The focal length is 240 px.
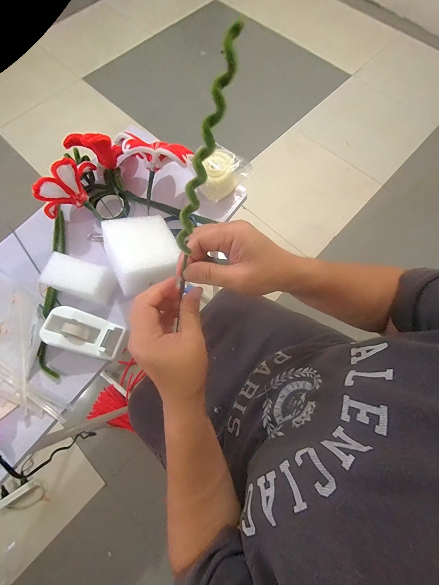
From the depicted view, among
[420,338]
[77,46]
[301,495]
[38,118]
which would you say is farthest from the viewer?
[77,46]

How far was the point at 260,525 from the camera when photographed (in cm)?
21.1

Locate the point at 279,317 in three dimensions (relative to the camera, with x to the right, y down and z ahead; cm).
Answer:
(13.2, 5.6, 53.8)

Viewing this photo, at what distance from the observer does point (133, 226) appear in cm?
33.5

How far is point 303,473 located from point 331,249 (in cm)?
134.4

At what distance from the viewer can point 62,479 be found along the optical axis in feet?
2.917

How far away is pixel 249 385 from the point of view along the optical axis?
1.227 feet

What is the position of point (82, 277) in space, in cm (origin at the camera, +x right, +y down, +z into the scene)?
(-19.2, -2.2, 34.1)

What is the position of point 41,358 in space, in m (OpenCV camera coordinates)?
(-0.253, 0.094, 0.345)

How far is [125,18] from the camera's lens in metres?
1.720

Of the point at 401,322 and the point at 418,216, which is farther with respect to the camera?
the point at 418,216

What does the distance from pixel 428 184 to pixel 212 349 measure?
5.027 ft

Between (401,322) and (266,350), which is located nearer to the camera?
(401,322)

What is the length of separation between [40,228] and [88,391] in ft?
2.329

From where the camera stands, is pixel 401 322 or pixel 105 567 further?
pixel 105 567

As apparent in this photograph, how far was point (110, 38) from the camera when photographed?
1709 millimetres

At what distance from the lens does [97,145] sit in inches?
15.14

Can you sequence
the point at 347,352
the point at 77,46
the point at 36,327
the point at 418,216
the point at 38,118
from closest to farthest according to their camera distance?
the point at 347,352 → the point at 36,327 → the point at 418,216 → the point at 38,118 → the point at 77,46

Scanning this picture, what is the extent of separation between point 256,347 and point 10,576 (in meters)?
1.081

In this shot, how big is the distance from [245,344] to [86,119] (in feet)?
5.330

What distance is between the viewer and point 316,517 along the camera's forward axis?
18.1cm

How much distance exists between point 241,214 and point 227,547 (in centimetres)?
111.5

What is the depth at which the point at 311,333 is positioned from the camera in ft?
1.693
